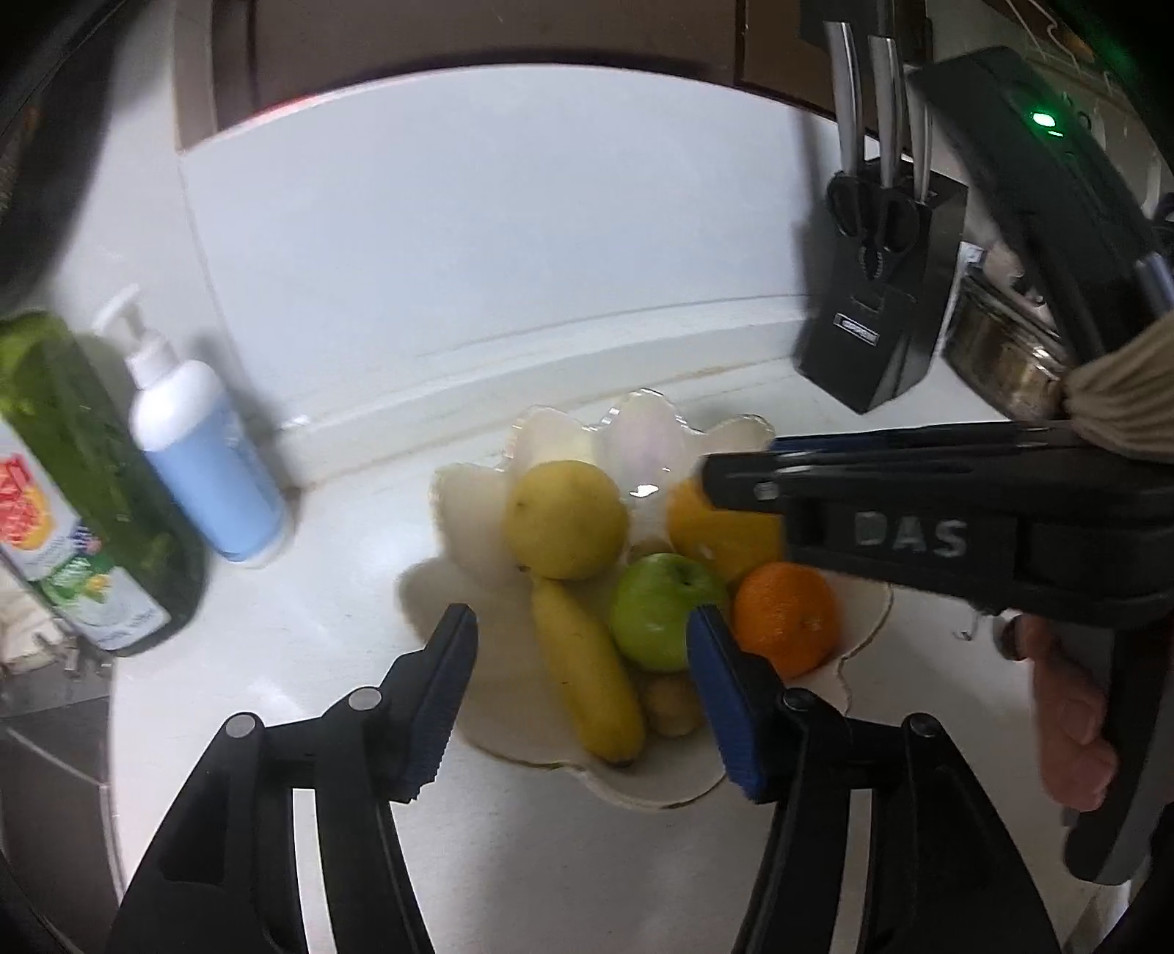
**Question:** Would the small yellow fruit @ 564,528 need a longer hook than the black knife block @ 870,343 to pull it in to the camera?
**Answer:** no

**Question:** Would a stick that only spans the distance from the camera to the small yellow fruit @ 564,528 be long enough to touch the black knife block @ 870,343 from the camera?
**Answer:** no

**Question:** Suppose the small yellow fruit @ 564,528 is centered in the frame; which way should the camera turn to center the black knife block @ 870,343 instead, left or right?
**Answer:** right

